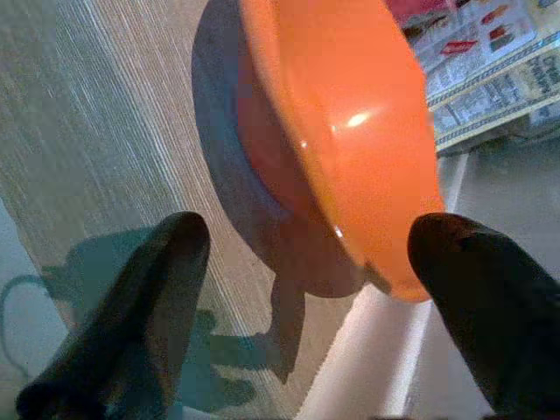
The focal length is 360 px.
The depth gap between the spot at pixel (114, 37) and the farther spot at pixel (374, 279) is 2.3 cm.
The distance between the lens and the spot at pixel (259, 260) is 14.2 cm.
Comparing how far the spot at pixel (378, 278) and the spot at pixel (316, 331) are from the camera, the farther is the spot at pixel (316, 331).
